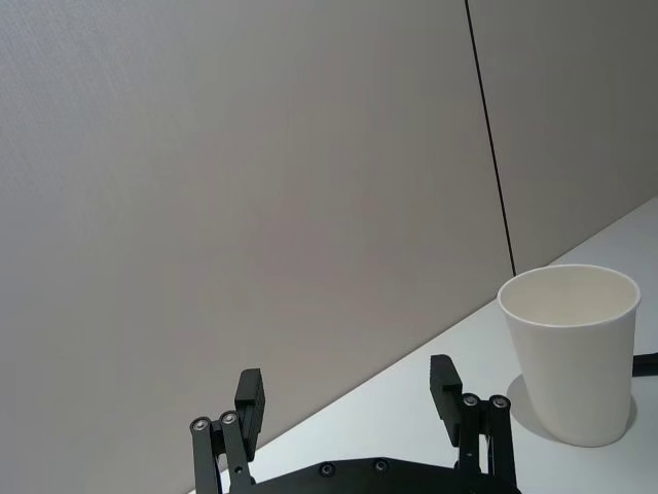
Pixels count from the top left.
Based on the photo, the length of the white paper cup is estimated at 126 mm.
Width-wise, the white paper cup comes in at 75 mm.
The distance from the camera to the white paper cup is 251 mm.
